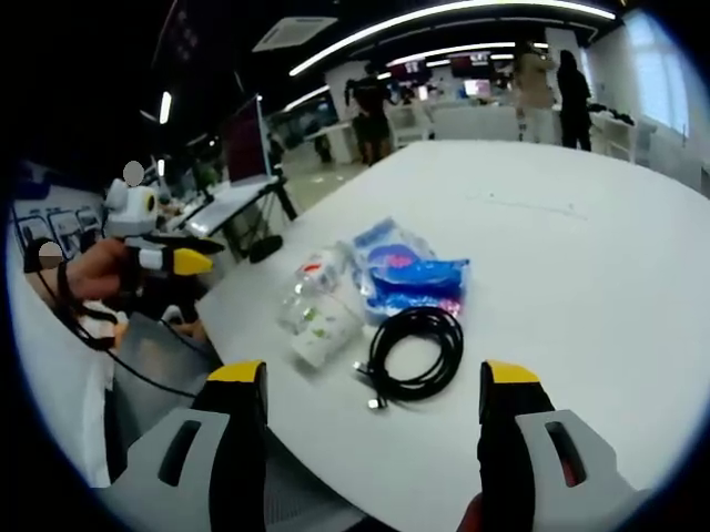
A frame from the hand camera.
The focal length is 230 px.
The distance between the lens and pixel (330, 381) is 25.1 cm.
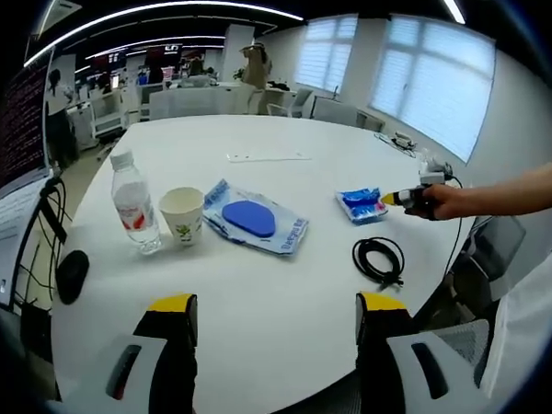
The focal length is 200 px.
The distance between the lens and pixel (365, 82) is 234.6 cm.
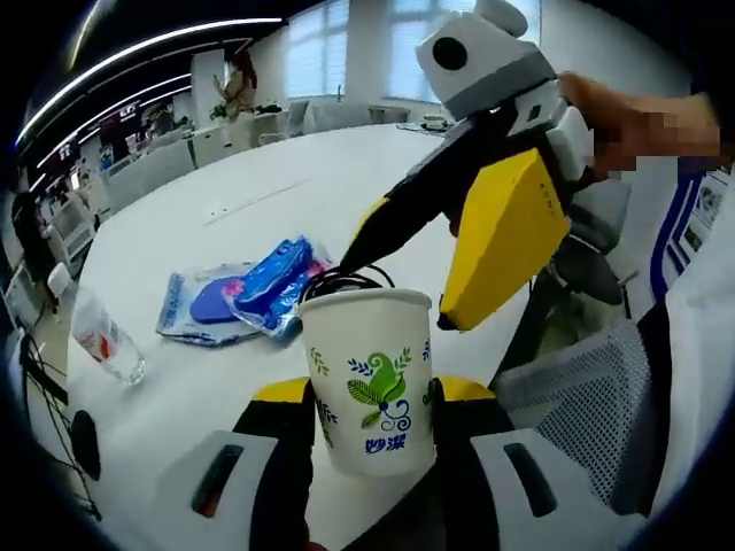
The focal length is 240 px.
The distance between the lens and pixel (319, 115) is 142.3 cm.
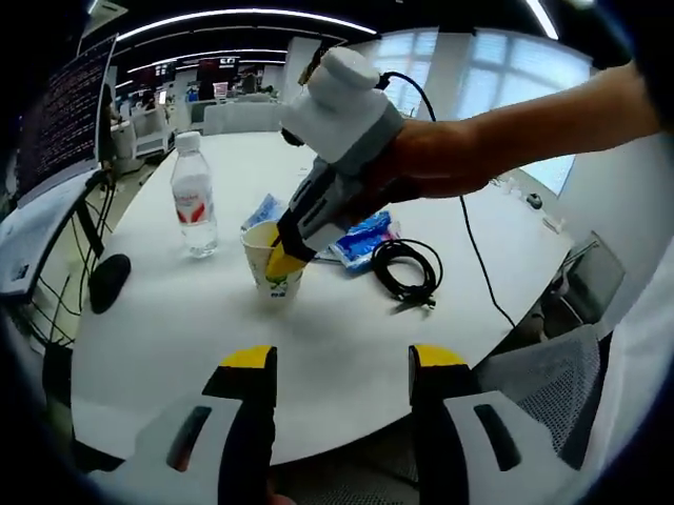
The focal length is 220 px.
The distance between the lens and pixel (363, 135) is 12.4 cm.
